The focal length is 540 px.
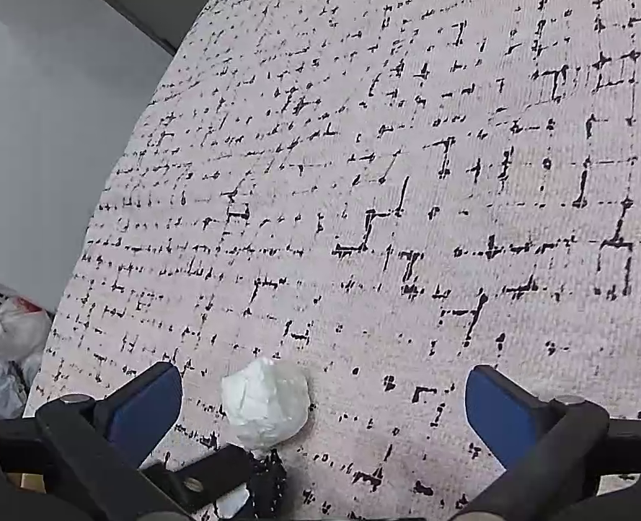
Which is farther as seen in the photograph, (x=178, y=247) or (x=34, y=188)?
(x=34, y=188)

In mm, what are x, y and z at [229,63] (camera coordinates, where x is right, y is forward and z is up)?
(-91, 507, 195)

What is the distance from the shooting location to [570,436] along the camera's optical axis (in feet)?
0.261

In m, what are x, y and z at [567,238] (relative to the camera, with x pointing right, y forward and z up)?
(0.097, 0.197, 0.008)

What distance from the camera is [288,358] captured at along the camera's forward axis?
0.286m

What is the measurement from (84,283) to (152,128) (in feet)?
0.605

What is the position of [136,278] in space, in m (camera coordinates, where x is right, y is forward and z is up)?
(-0.160, 0.452, -0.016)

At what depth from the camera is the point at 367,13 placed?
1.278 feet

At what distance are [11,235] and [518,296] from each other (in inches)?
55.77

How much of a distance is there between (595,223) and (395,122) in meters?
0.149

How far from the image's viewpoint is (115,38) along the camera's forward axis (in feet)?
4.834

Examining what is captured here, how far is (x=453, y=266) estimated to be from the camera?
237 mm

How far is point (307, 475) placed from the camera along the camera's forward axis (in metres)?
0.239

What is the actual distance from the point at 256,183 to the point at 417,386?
0.696ft

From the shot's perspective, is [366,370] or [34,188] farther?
[34,188]

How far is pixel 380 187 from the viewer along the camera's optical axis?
11.56 inches

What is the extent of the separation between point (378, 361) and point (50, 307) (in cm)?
137.7

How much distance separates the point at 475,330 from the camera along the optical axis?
211 millimetres

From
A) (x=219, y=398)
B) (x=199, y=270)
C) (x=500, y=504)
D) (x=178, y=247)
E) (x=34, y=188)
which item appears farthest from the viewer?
(x=34, y=188)

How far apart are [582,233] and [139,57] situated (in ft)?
5.342

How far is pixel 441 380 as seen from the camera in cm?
21.1

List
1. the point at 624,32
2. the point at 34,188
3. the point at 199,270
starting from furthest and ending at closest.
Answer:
the point at 34,188 → the point at 199,270 → the point at 624,32

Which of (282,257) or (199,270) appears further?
(199,270)
